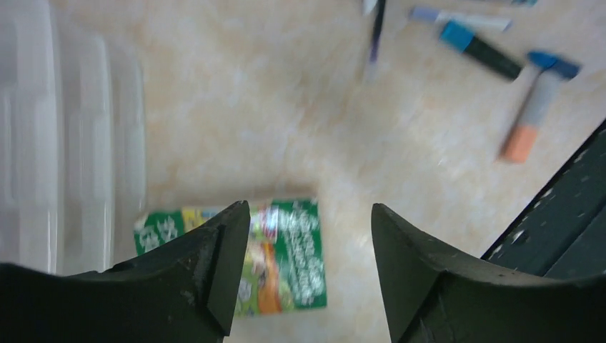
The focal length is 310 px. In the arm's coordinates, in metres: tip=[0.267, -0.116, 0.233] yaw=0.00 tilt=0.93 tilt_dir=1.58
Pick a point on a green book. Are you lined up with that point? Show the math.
Green book: at (283, 281)
Where the gripper would land if it went straight down: (308, 200)
Gap right in the picture ≈ -0.028 m
Gap up in the picture ≈ -0.090 m
Picture right, in the arm's axes = (cos(yaw), sin(yaw)) = (cos(0.00), sin(0.00)) = (1.000, 0.000)
Picture up, in the arm's axes = (-sin(yaw), cos(yaw)) = (0.000, 1.000)
Move = gap right × picture right + gap up × picture up = -0.028 × (1.000, 0.000) + (-0.090) × (0.000, 1.000) = (-0.028, -0.090) m
Target = tip + move = (0.267, -0.116) + (-0.028, -0.090) = (0.239, -0.206) m
Distance to move = √((-0.028)² + (-0.090)²) = 0.094 m
Lined up (within 0.02 m)? 0.094 ≥ 0.02, so no
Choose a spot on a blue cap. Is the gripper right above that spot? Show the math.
Blue cap: at (457, 35)
Where the gripper would land if it went straight down: (308, 200)
Gap right in the picture ≈ 0.177 m
Gap up in the picture ≈ 0.197 m
Picture right, in the arm's axes = (cos(yaw), sin(yaw)) = (cos(0.00), sin(0.00)) = (1.000, 0.000)
Picture up, in the arm's axes = (-sin(yaw), cos(yaw)) = (0.000, 1.000)
Move = gap right × picture right + gap up × picture up = 0.177 × (1.000, 0.000) + 0.197 × (0.000, 1.000) = (0.177, 0.197) m
Target = tip + move = (0.267, -0.116) + (0.177, 0.197) = (0.444, 0.081) m
Distance to move = √(0.177² + 0.197²) = 0.265 m
Lined up (within 0.02 m)? 0.265 ≥ 0.02, so no
